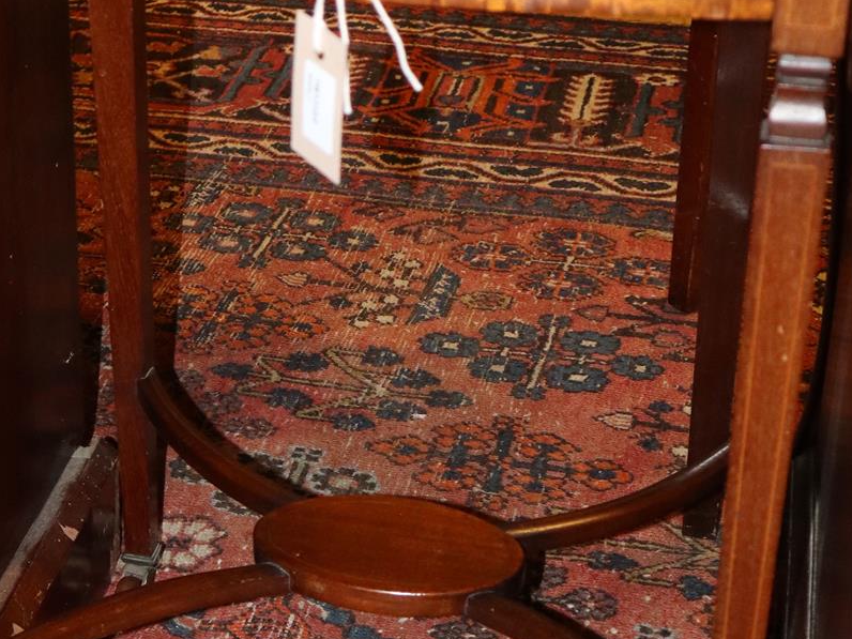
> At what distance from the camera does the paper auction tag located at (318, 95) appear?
1467 mm
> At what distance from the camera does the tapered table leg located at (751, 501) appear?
1511 mm
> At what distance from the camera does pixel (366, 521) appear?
1868 mm
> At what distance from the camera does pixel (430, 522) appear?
1875 mm
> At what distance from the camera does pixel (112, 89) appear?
1950 mm
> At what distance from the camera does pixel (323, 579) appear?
1784 mm
